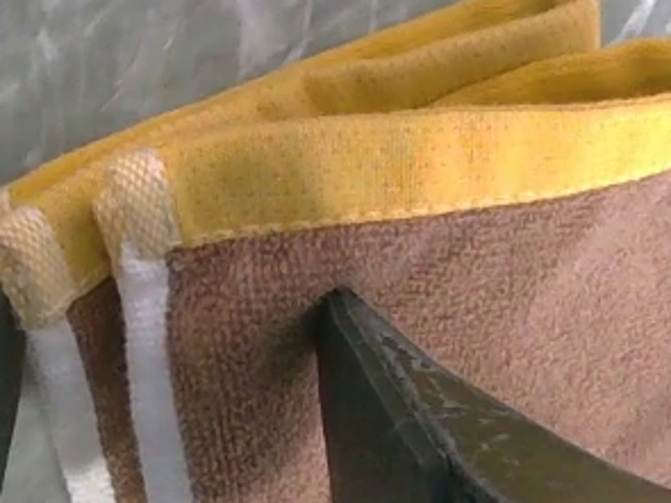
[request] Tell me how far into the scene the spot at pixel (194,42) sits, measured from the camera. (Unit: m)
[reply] Around 0.159 meters.
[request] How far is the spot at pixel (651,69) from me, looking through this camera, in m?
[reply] It's roughly 0.175 meters from the lens.
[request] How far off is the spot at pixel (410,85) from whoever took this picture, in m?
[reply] It's roughly 0.165 meters from the lens.
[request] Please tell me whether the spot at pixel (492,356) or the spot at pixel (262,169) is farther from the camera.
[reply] The spot at pixel (492,356) is the more distant one.
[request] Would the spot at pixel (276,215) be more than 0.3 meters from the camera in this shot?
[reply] No.
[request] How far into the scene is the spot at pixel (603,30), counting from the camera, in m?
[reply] Roughly 0.209 meters.
